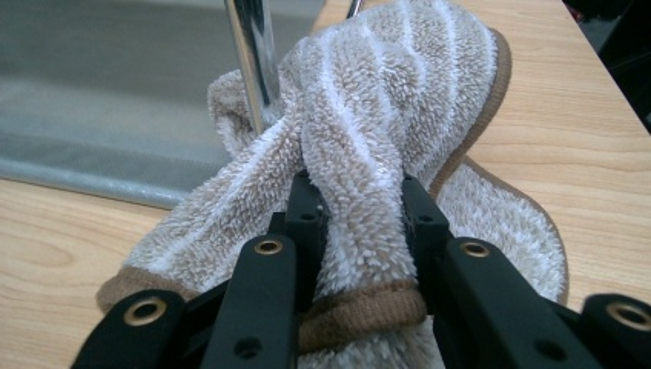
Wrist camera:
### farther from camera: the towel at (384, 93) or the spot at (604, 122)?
My answer is the spot at (604, 122).

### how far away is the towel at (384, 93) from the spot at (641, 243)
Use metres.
It's about 0.14 m.

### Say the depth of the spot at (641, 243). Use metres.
That's 0.15 m.

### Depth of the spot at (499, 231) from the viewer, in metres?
Maybe 0.13 m.

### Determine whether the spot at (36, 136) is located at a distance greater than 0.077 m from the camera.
yes

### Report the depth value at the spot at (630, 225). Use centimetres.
About 15 cm.

